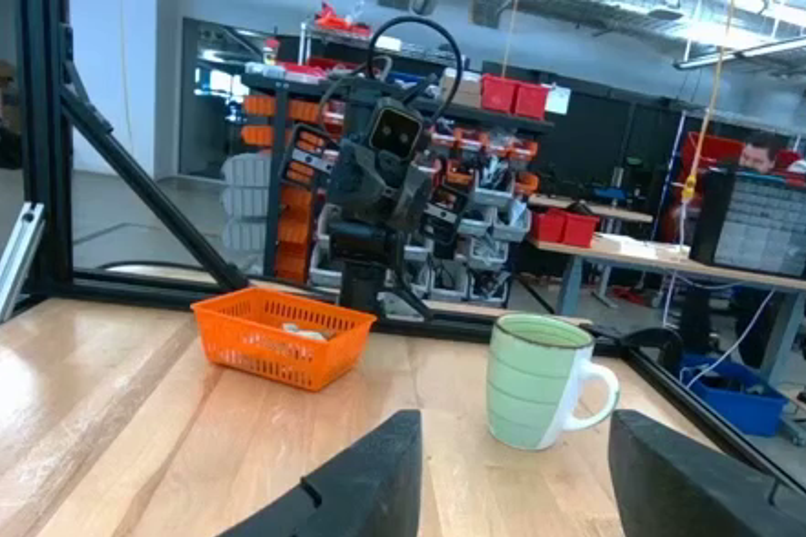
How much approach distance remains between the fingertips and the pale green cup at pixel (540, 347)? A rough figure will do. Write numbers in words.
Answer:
three hundred forty-four millimetres
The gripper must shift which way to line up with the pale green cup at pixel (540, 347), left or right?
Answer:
right
